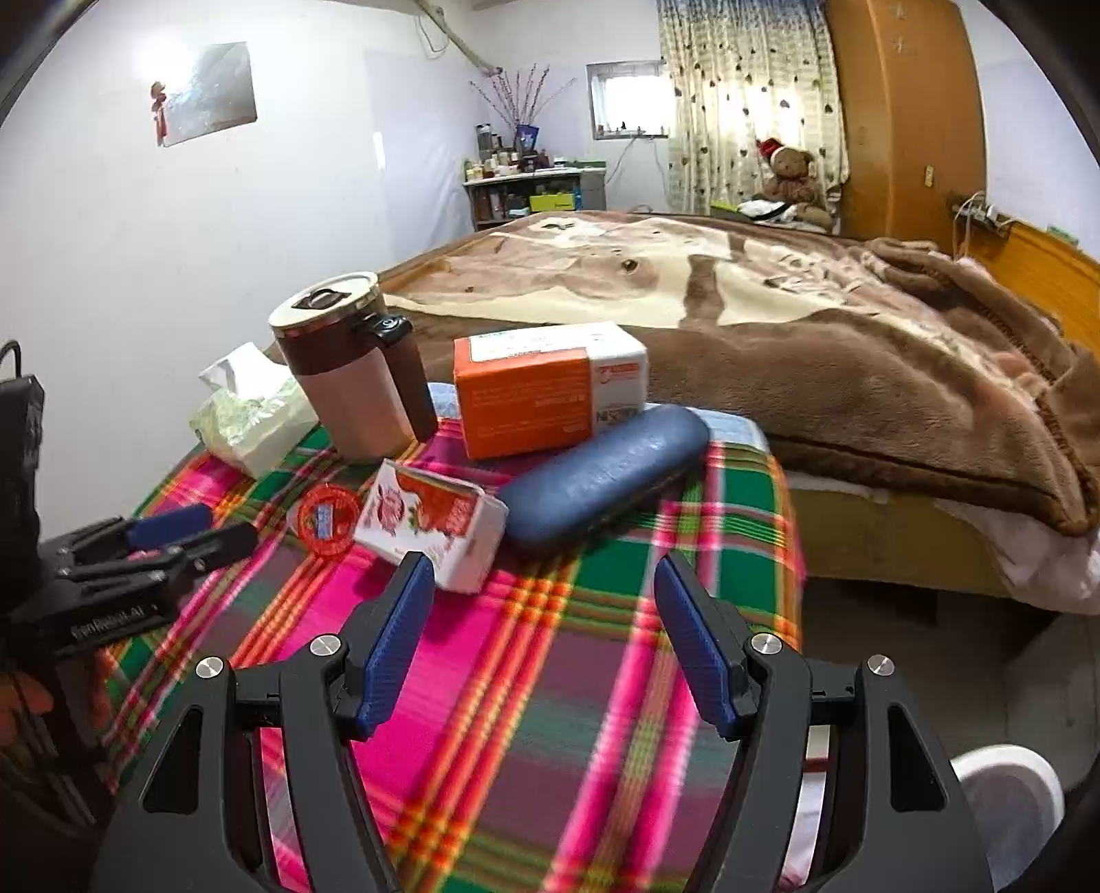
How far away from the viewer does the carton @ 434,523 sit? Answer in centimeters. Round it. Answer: 21 centimeters
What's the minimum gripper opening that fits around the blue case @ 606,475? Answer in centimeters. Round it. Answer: 5 centimeters
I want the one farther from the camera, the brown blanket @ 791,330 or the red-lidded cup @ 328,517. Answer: the brown blanket
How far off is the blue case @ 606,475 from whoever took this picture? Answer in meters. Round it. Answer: 0.24 meters
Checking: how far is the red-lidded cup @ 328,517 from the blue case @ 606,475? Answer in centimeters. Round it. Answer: 17 centimeters
